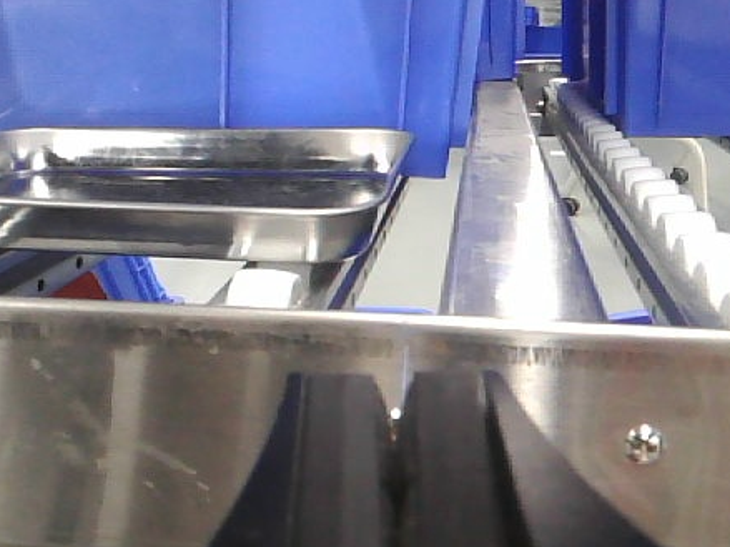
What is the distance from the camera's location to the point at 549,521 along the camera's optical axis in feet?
0.256

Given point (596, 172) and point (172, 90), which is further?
point (596, 172)

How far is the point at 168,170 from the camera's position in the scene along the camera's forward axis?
43.7 cm

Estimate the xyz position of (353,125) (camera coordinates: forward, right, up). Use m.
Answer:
(0.465, -0.007, 0.085)

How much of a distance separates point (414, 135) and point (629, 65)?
26.9 cm

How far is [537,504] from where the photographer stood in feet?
0.266

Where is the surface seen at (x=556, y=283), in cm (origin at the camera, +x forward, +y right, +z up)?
(24.4, 5.7, -0.3)

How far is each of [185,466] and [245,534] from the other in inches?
4.67

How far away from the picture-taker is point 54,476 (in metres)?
0.200

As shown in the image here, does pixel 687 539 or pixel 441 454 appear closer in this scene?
pixel 441 454

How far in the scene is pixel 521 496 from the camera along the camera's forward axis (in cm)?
8.2

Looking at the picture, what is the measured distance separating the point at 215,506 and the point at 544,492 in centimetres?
12.7

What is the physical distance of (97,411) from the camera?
0.197 m

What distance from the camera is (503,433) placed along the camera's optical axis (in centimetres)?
9.4

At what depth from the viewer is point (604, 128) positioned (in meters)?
0.668

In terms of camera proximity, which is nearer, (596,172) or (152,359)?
(152,359)

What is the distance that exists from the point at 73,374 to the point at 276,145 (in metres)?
0.255
